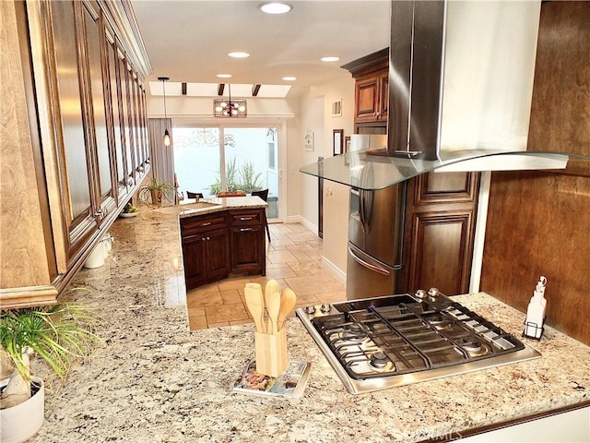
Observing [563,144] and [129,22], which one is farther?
[129,22]

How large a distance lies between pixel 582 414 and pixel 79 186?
5.62 ft

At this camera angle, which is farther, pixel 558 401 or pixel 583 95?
pixel 583 95

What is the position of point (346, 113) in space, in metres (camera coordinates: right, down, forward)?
(0.68, -1.43, 5.39)

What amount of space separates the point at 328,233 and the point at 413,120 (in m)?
4.49

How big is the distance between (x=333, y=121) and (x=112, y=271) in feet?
13.5

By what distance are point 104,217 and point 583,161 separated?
1.76 metres

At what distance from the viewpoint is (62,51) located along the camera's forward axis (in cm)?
104

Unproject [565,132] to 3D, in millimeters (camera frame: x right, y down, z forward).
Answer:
(1055, -347, 1591)

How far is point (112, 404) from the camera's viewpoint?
120 cm

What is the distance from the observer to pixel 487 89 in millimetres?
1309

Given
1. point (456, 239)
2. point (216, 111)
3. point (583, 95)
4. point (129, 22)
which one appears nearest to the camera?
point (583, 95)

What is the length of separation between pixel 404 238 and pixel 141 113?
2.61 m

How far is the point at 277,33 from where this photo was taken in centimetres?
296

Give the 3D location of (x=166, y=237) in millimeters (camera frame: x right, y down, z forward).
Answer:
(-1104, 139, 3504)

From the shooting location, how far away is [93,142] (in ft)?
4.51

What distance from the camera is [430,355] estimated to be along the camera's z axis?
1.44m

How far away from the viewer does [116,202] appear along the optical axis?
178cm

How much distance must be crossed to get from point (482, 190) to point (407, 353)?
1.18m

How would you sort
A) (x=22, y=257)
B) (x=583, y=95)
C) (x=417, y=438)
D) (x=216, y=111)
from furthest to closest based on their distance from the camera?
(x=216, y=111) → (x=583, y=95) → (x=417, y=438) → (x=22, y=257)

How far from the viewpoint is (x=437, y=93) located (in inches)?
50.7

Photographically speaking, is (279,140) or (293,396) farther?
(279,140)

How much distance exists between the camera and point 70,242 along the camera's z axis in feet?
3.34
